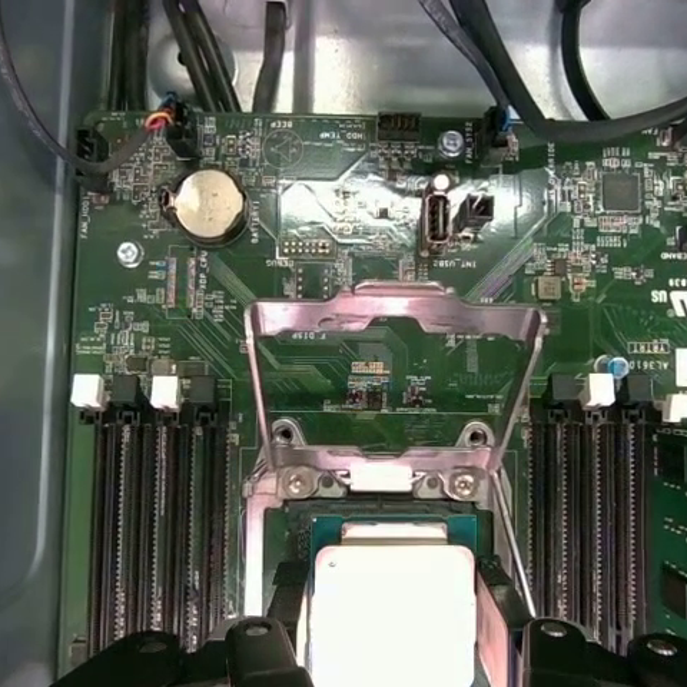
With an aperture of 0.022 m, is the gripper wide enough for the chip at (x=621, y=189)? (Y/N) Y.
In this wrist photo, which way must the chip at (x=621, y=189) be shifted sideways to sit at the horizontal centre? Left.
